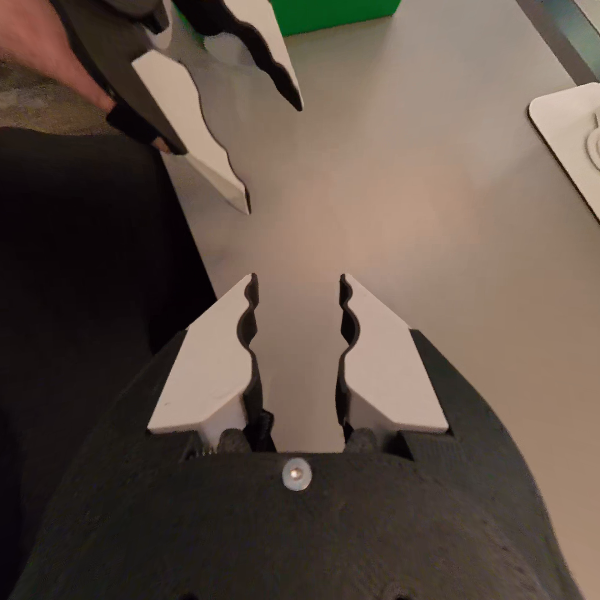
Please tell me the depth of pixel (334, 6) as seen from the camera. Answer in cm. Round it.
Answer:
30 cm
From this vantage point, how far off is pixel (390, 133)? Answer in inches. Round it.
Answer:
12 in
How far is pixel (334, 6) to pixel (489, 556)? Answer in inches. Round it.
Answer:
18 in
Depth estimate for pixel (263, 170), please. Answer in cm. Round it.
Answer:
26 cm
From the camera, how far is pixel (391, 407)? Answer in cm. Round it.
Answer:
7 cm
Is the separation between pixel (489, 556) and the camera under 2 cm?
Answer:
no
